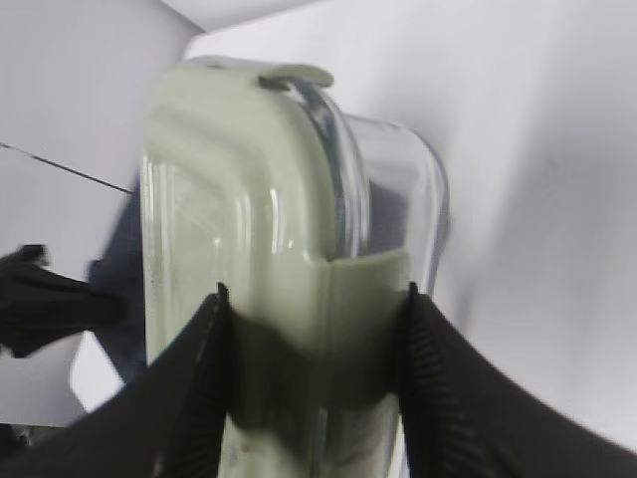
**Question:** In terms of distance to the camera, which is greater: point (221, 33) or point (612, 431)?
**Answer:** point (221, 33)

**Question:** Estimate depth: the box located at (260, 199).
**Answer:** around 10.1 cm

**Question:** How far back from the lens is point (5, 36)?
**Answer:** around 67.2 cm

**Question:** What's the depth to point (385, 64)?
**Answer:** around 49.0 cm

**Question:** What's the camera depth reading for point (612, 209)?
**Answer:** around 30.2 cm

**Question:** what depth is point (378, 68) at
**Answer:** around 49.5 cm

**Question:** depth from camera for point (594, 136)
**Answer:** around 32.4 cm

